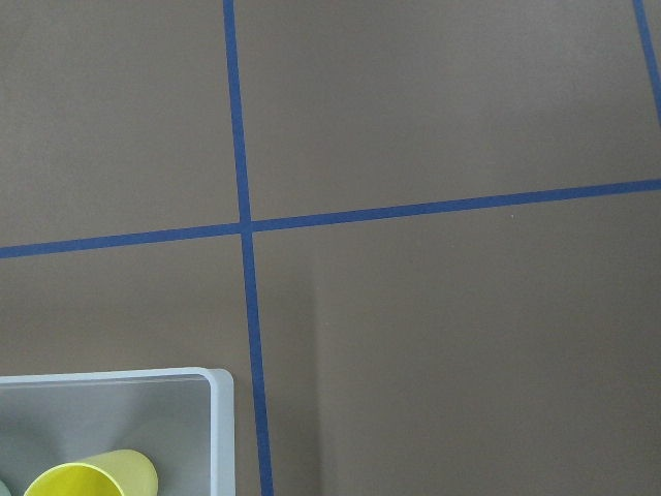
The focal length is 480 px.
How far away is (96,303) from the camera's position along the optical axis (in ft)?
1.382

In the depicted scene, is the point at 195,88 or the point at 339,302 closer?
the point at 339,302

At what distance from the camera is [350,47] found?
1.501 ft

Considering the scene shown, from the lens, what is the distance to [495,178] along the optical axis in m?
0.438

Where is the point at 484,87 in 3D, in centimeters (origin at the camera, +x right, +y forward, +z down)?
(14.4, 45.1, -15.4)

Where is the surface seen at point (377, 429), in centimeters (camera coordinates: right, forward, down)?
(3.9, 40.4, 15.0)

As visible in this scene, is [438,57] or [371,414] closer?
[371,414]

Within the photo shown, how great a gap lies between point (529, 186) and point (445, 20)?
0.179m

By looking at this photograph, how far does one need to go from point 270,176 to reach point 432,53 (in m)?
0.194

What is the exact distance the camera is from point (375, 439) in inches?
15.88

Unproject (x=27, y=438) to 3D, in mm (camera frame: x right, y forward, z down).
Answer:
(-256, 402, 158)

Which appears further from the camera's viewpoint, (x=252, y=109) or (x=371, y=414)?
(x=252, y=109)

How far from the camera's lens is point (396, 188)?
43.6cm

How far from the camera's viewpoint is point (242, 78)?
453 mm

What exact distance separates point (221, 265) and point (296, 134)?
138 mm

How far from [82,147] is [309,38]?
0.235 metres

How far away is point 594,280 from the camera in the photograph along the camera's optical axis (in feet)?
1.389

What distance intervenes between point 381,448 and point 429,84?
12.99 inches

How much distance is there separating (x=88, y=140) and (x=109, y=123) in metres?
0.025

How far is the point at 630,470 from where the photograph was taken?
398 millimetres

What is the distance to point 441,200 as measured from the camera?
435 millimetres
